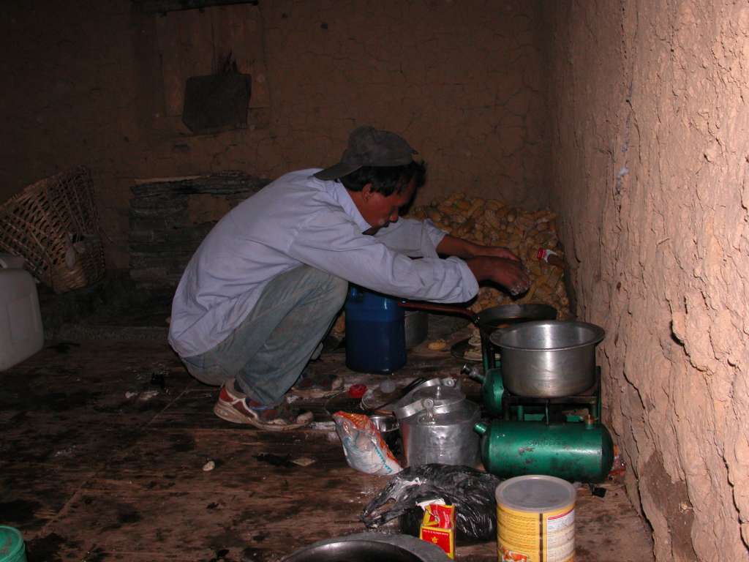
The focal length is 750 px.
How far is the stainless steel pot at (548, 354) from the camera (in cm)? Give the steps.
Opposite edges: (490, 337), (604, 337)
True span ≈ 40.0 cm
Apparent span = 604 − 490 = 114 px
Depth = focal length × true span ÷ apparent span = 750 × 40.0 ÷ 114 = 263.2 cm
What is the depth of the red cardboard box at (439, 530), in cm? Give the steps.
Opposite edges: (452, 505), (452, 559)
True span ≈ 16.2 cm
Apparent span = 559 − 505 = 54 px
Depth = focal length × true span ÷ apparent span = 750 × 16.2 ÷ 54 = 225.0 cm
